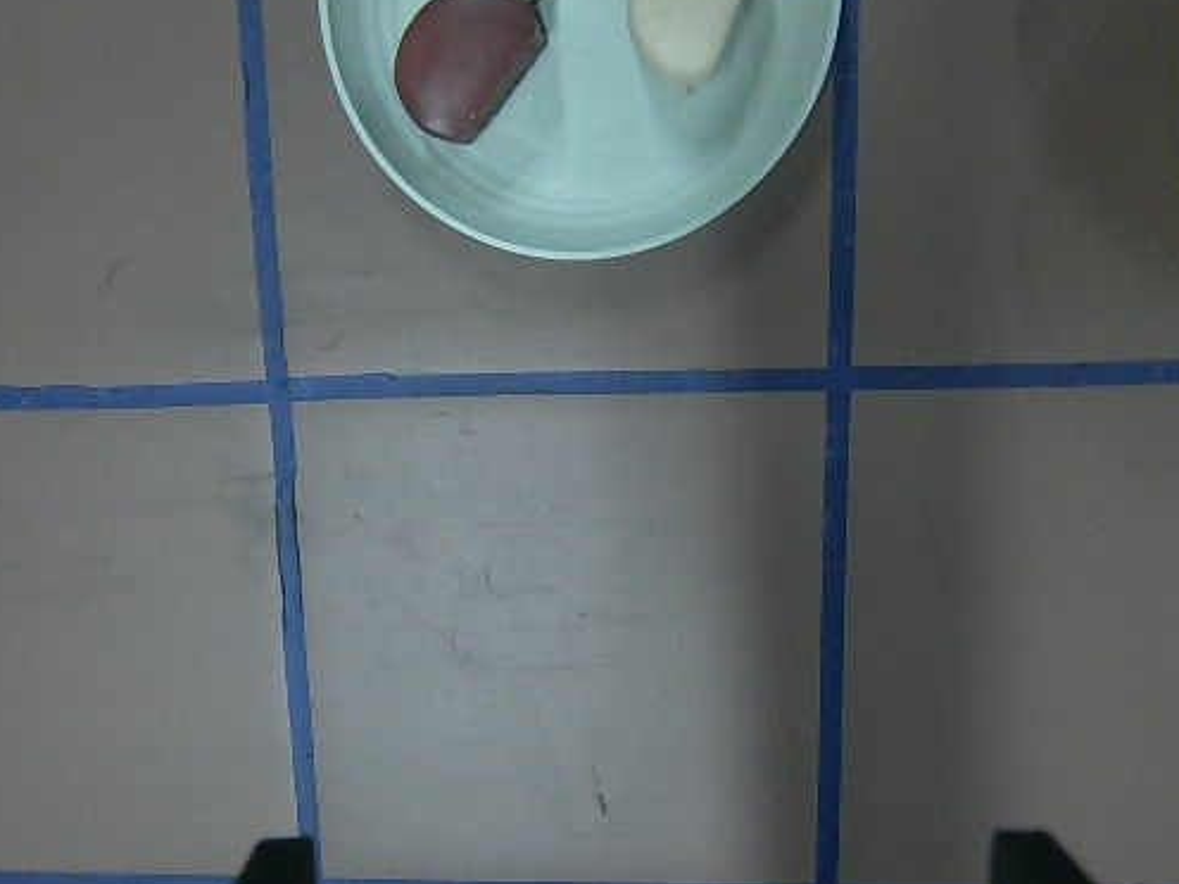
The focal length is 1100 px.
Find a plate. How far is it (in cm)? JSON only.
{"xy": [604, 162], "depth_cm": 45.0}
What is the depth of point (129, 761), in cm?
51.7
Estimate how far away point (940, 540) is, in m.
0.47
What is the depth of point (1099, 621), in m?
0.47
